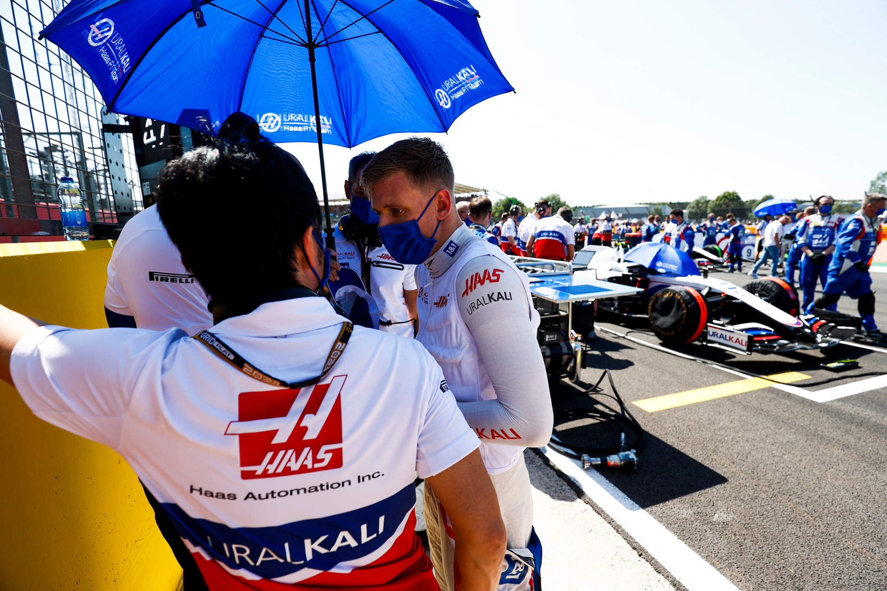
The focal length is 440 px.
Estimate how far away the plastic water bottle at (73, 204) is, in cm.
221.9
